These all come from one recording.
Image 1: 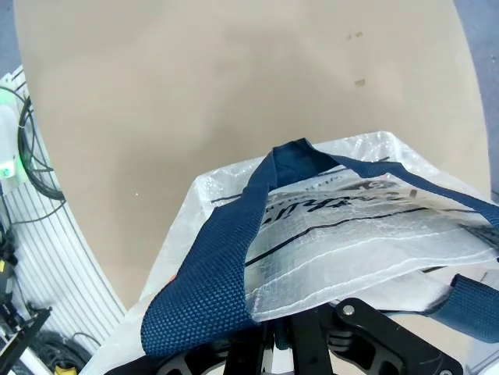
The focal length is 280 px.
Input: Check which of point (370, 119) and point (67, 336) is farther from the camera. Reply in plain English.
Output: Point (67, 336) is the farther one.
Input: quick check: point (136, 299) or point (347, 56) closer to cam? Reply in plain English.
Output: I'd say point (347, 56).
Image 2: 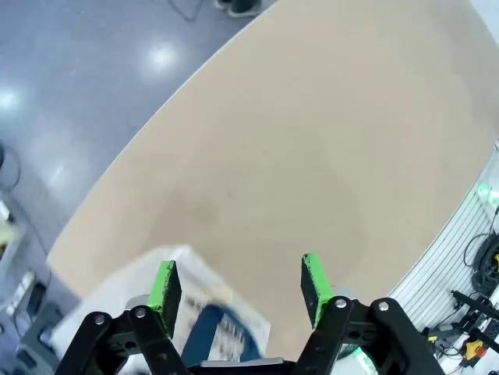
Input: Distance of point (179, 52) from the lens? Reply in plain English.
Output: It's roughly 127.5 cm from the lens.
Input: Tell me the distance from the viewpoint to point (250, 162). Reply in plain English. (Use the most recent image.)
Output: The depth is 48.7 cm.
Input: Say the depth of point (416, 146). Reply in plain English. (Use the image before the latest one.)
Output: 31.7 cm, roughly.
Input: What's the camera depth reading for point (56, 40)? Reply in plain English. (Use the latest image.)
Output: About 120.0 cm from the camera.
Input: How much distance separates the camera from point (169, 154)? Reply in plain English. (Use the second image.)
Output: Looks like 47.2 cm.
